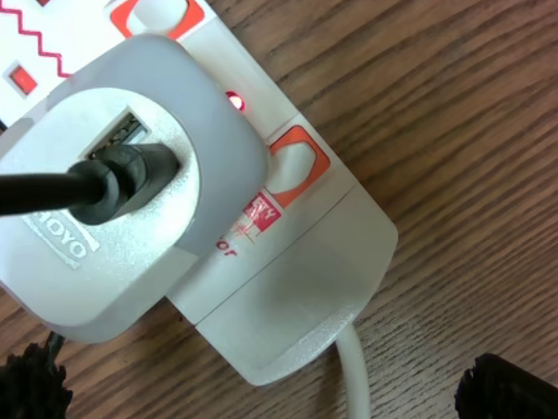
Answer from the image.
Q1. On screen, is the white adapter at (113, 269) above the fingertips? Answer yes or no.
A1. Yes.

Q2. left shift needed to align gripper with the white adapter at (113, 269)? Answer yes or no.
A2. Yes.

